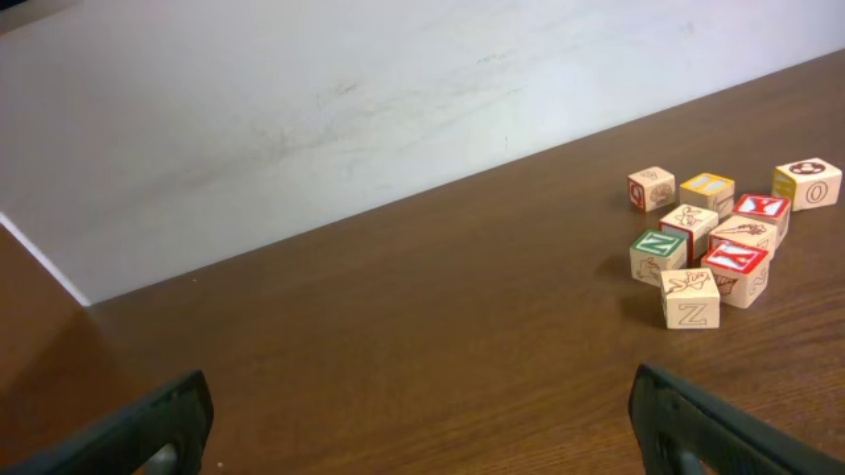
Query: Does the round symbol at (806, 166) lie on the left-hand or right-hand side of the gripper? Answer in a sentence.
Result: That's right.
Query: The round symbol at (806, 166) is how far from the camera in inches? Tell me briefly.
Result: Roughly 13.7 inches from the viewpoint.
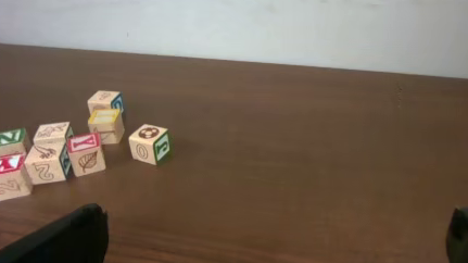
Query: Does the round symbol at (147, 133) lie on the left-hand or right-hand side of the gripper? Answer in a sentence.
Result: That's left.
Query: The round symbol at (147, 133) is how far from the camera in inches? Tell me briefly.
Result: Roughly 15.3 inches from the viewpoint.
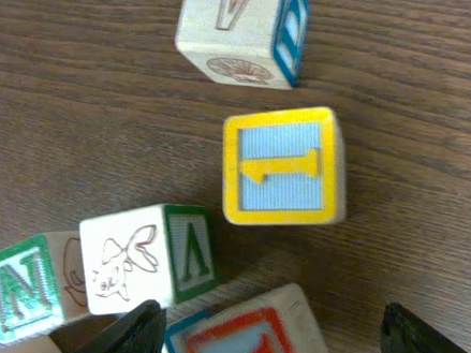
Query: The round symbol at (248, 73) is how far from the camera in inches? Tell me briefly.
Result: Roughly 4.5 inches from the viewpoint.
